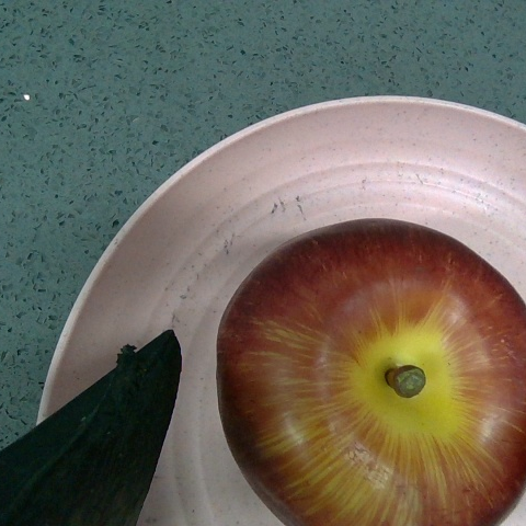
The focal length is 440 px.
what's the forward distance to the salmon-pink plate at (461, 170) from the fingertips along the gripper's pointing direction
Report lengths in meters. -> 0.086 m more.
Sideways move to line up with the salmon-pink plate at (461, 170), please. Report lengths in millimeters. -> My estimate is 45 mm to the right.
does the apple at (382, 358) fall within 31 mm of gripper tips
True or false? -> True.
